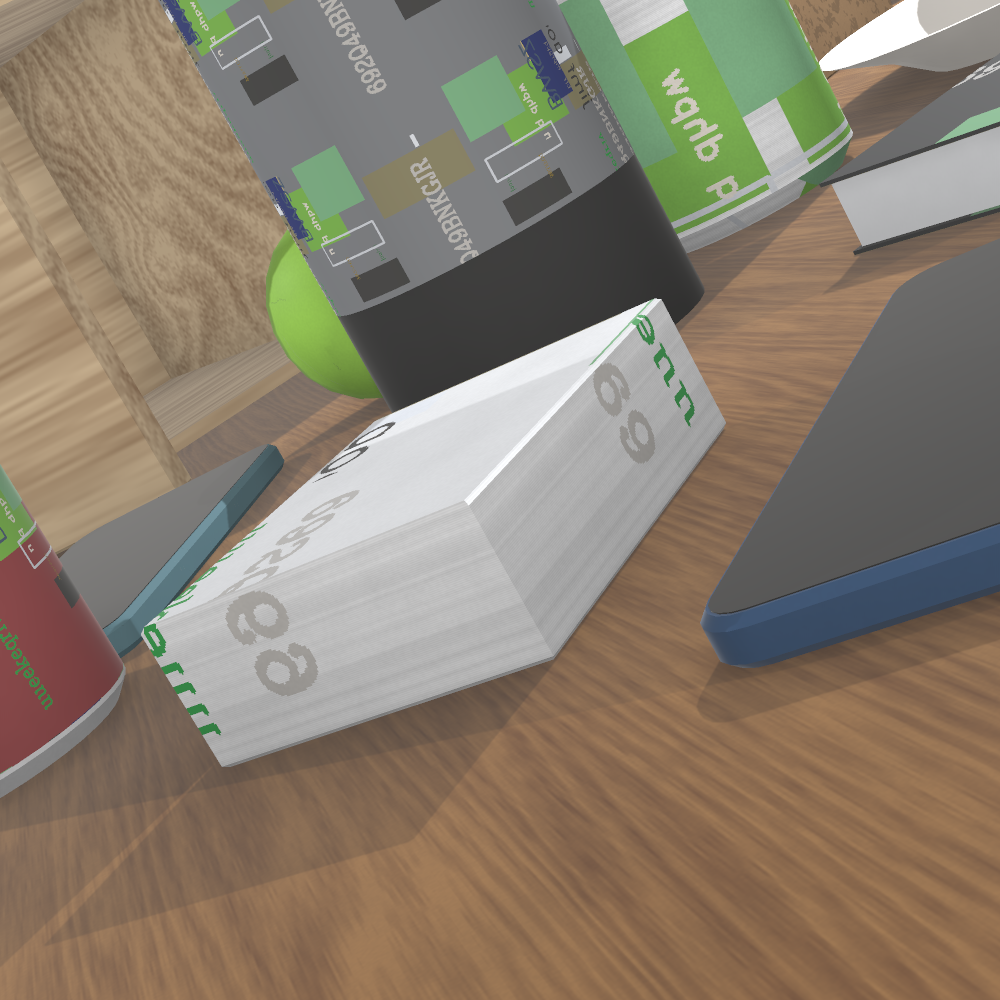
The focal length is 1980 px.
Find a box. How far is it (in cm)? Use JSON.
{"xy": [442, 541], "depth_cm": 29.8}
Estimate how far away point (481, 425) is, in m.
0.341
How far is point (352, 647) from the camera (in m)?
0.314
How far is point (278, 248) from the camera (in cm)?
59.3
